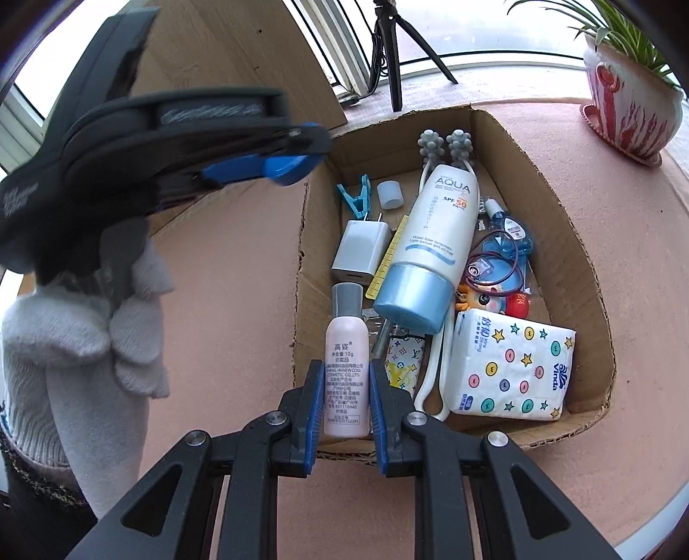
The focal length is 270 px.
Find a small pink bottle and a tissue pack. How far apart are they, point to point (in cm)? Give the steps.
Small pink bottle: at (347, 375), depth ≈ 10.8 cm
Tissue pack: at (513, 366), depth ≈ 11.1 cm
Difference in the image plane ≈ 8.3 cm
Depth difference = 11.1 - 10.8 = 0.3 cm
Total distance = √(difference in the image plane² + depth difference²) = √(8.3² + 0.3²) = 8.3 cm
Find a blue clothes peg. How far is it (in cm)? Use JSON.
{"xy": [365, 194], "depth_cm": 23.0}
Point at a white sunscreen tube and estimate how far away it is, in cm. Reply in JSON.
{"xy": [431, 246], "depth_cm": 15.0}
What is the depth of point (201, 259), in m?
0.333
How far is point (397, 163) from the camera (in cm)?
24.1
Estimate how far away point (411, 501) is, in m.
0.137
